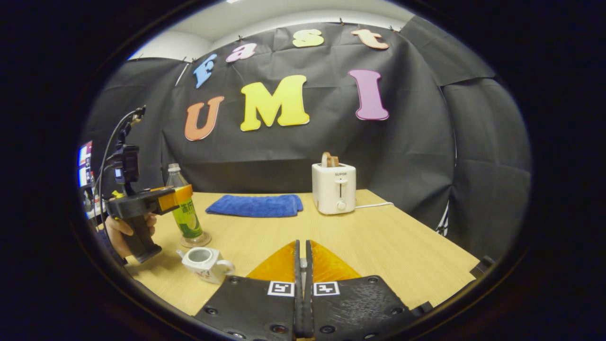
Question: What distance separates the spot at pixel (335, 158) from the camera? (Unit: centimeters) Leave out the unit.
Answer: 55.0

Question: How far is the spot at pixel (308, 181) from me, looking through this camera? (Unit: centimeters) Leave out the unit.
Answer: 75.6

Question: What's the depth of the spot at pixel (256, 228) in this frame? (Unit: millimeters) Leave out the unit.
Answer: 414

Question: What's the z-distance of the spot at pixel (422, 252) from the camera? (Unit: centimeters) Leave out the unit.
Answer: 21.7

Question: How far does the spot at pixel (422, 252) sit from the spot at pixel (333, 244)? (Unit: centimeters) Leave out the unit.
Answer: 20.7

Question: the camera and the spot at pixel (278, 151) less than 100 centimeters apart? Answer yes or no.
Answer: Yes.

